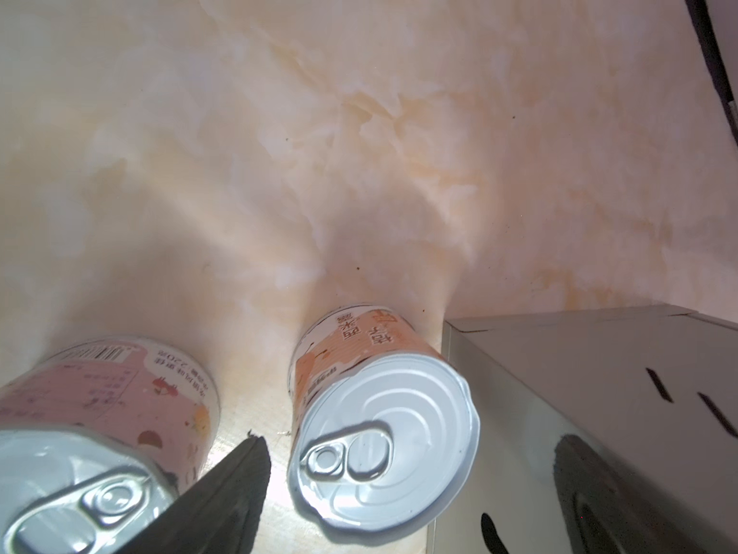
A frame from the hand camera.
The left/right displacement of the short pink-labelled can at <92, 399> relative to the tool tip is 0.10 m to the left.
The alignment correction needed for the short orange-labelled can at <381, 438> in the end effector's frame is 0.01 m to the left and 0.02 m down.
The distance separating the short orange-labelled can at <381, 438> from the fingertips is 0.03 m.
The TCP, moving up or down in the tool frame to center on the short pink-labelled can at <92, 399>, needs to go 0.01 m up.
